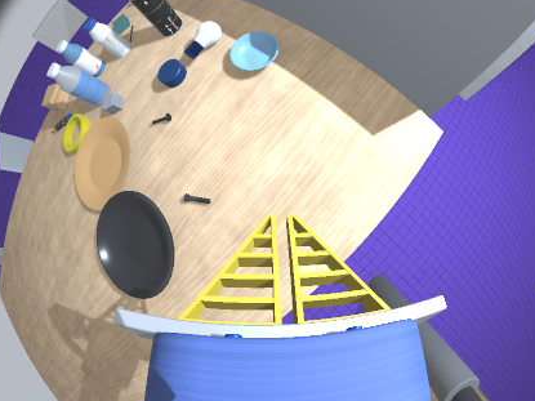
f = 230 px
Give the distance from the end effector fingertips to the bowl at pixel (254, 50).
~34.1 centimeters.
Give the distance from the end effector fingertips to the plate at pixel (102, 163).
~44.9 centimeters.
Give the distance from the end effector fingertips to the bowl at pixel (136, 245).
~36.1 centimeters.
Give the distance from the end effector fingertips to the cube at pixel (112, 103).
~44.0 centimeters.
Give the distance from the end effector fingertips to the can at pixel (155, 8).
~44.4 centimeters.
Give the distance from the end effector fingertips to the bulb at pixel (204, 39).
~36.7 centimeters.
